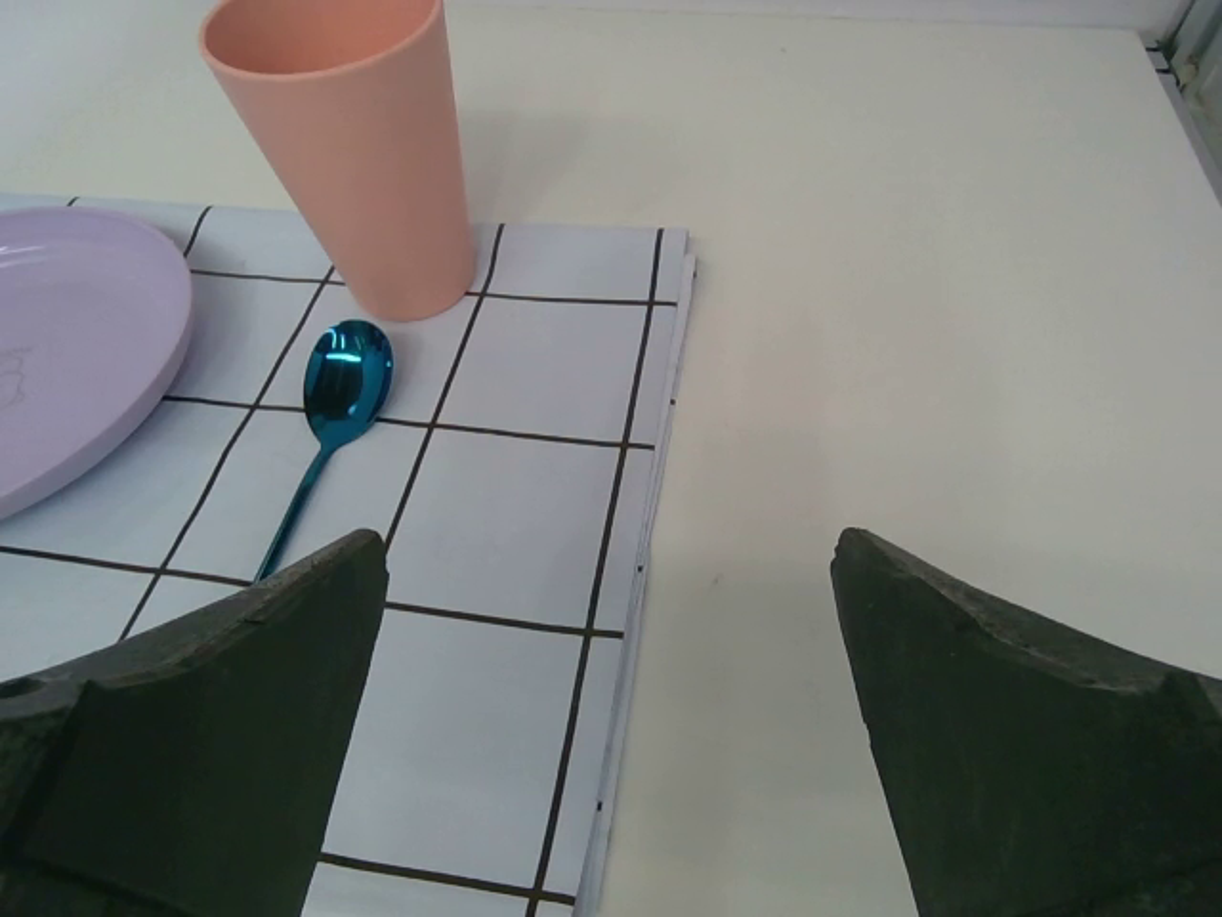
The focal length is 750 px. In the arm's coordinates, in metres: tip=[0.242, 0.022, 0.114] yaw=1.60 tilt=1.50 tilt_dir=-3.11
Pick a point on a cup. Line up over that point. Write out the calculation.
Cup: at (337, 85)
Where the gripper would land: (633, 713)
Gap right in the picture ≈ -0.091 m
Gap up in the picture ≈ 0.174 m
Picture right, in the arm's axes = (cos(yaw), sin(yaw)) = (cos(1.60), sin(1.60)) = (-0.029, 1.000)
Picture up, in the arm's axes = (-sin(yaw), cos(yaw)) = (-1.000, -0.029)
Move = gap right × picture right + gap up × picture up = -0.091 × (-0.029, 1.000) + 0.174 × (-1.000, -0.029) = (-0.171, -0.096) m
Goal = tip + move = (0.242, 0.022) + (-0.171, -0.096) = (0.071, -0.074) m
Length of the move = √((-0.171)² + (-0.096)²) = 0.196 m
Lined up to begin with (within 0.02 m)? 0.196 ≥ 0.02, so no
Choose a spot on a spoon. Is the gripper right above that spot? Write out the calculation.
Spoon: at (350, 367)
Where the gripper would land: (633, 713)
Gap right in the picture ≈ -0.113 m
Gap up in the picture ≈ 0.135 m
Picture right, in the arm's axes = (cos(yaw), sin(yaw)) = (cos(1.60), sin(1.60)) = (-0.029, 1.000)
Picture up, in the arm's axes = (-sin(yaw), cos(yaw)) = (-1.000, -0.029)
Move = gap right × picture right + gap up × picture up = -0.113 × (-0.029, 1.000) + 0.135 × (-1.000, -0.029) = (-0.132, -0.117) m
Goal = tip + move = (0.242, 0.022) + (-0.132, -0.117) = (0.110, -0.095) m
Length of the move = √((-0.132)² + (-0.117)²) = 0.176 m
Lined up (within 0.02 m)? 0.176 ≥ 0.02, so no
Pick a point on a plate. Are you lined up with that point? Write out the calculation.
Plate: at (96, 287)
Where the gripper would land: (633, 713)
Gap right in the picture ≈ -0.266 m
Gap up in the picture ≈ 0.214 m
Picture right, in the arm's axes = (cos(yaw), sin(yaw)) = (cos(1.60), sin(1.60)) = (-0.029, 1.000)
Picture up, in the arm's axes = (-sin(yaw), cos(yaw)) = (-1.000, -0.029)
Move = gap right × picture right + gap up × picture up = -0.266 × (-0.029, 1.000) + 0.214 × (-1.000, -0.029) = (-0.206, -0.272) m
Goal = tip + move = (0.242, 0.022) + (-0.206, -0.272) = (0.036, -0.250) m
Length of the move = √((-0.206)² + (-0.272)²) = 0.341 m
Lined up (within 0.02 m)? 0.341 ≥ 0.02, so no
